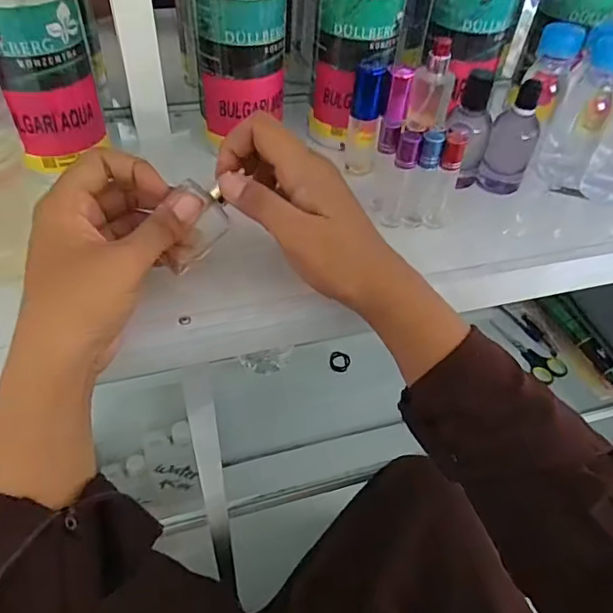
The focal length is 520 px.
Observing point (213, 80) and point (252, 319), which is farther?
point (252, 319)

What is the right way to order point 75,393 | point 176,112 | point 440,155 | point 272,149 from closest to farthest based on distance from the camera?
point 75,393
point 272,149
point 440,155
point 176,112

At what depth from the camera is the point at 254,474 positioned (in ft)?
2.70

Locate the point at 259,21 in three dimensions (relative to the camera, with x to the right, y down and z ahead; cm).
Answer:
(-3.6, -21.4, 38.8)

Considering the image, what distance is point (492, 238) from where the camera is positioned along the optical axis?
538mm

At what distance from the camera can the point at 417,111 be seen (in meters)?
0.44

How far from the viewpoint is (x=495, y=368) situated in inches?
12.23

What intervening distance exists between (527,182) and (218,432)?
1.865 feet

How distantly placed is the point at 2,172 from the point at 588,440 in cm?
37.6

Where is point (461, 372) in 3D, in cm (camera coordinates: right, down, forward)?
(9.4, 4.0, 31.3)

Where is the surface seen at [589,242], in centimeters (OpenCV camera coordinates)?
(26.4, -6.0, 48.3)

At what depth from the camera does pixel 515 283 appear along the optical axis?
0.55 m

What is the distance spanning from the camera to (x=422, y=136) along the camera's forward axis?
36.2cm

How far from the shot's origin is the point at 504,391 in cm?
30.4

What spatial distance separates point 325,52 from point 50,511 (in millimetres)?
391

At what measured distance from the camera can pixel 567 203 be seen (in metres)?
0.48

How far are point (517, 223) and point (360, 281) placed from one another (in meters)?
0.29

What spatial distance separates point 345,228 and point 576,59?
27.9cm

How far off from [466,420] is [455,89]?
0.890ft

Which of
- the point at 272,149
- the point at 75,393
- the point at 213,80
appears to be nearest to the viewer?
the point at 75,393

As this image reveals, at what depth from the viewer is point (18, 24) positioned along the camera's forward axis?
0.34 meters

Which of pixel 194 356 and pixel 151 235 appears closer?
pixel 151 235

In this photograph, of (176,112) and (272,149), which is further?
(176,112)
